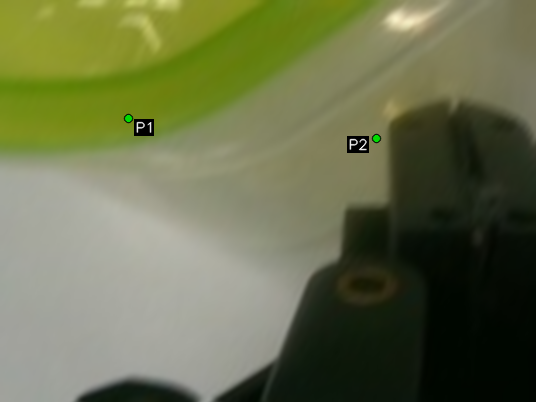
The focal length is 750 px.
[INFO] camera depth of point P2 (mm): 117
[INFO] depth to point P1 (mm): 126
